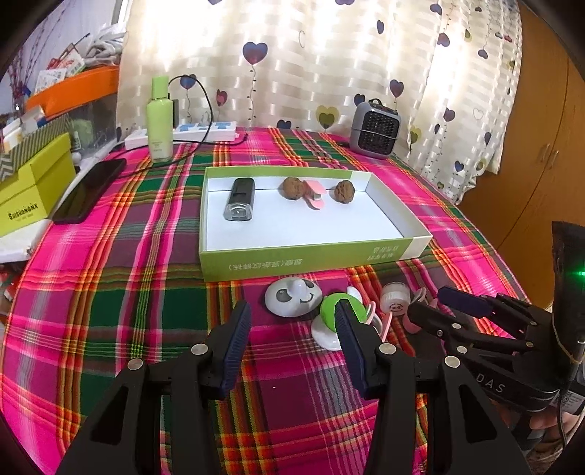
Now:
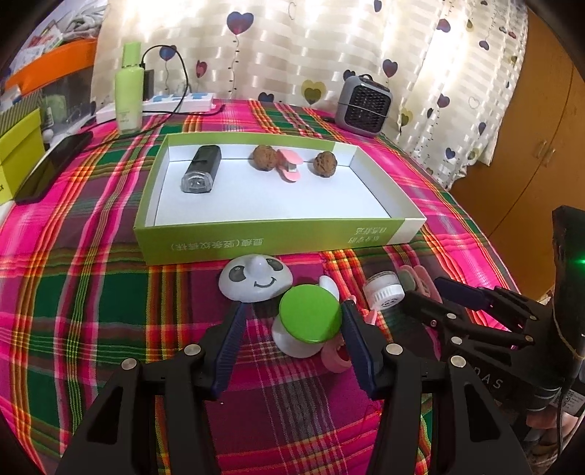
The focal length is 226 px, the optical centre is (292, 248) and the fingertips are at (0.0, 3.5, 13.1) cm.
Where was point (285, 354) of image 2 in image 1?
[323, 348]
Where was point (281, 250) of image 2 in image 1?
[316, 267]
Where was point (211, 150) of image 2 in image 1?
[247, 182]
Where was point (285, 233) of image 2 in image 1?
[318, 254]
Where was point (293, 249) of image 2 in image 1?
[325, 266]
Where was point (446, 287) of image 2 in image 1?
[450, 296]
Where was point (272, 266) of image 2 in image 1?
[308, 286]
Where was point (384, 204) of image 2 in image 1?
[397, 224]
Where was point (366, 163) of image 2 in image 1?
[379, 188]
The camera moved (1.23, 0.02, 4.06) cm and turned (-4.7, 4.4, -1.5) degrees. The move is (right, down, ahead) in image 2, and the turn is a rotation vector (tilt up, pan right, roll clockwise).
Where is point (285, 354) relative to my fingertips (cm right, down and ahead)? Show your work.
Match in image 1: (323, 348)
Lens distortion: small
With the camera's turn undone = (323, 348) rotated by (4.7, -4.4, 1.5) degrees = (302, 326)
Disparity in y = 326 - 354 = -28 px
Pixels from centre = 326 - 248 = 78 px
Depth = (focal length * move down - pixels from centre * move ahead) / disparity = (226 * 0.02 - 78 * 4.06) / (-28) = (4.52 - 316.68) / (-28) = -312.16 / (-28) = 11.1 cm
Right of the camera ≈ -0.3 cm
Down from the camera ≈ 5.7 cm
From the fingertips = (right, down, depth) - fingertips = (-0.3, 5.7, 11.1) - (0.0, 3.5, 13.1) = (-0.3, 2.2, -2.0) cm
Between the fingers? maybe
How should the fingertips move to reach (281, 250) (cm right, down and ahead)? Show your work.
Match in image 1: (316, 267)
Lens distortion: small
With the camera's turn undone = (316, 267) rotated by (4.7, -4.4, 1.5) degrees = (298, 249)
Disparity in x = 298 - 281 = 17 px
Pixels from centre = 298 - 292 = 6 px
Depth = (focal length * move right - pixels from centre * move ahead) / disparity = (226 * 1.23 - 6 * 4.06) / 17 = (277.98 - 24.36) / 17 = 253.62 / 17 = 14.9 cm
Right of the camera = (x - centre x) * depth / focal length = (281 - 292) * 14.9 / 226 = -0.7 cm
Down from the camera = (y - centre y) * depth / focal length = (250 - 248) * 14.9 / 226 = 0.1 cm
From the fingertips = (right, down, depth) - fingertips = (-0.7, 0.1, 14.9) - (0.0, 3.5, 13.1) = (-0.7, -3.4, 1.8) cm
Between the fingers? no
